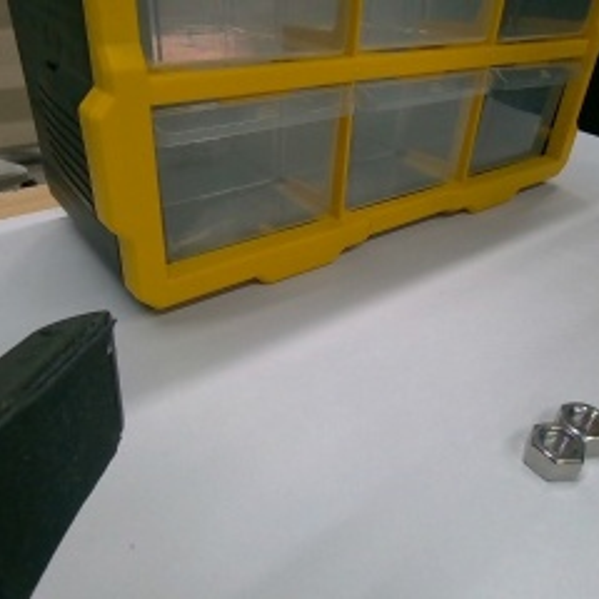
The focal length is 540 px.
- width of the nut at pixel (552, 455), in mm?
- about 23 millimetres
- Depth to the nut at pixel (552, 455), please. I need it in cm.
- about 21.2 centimetres
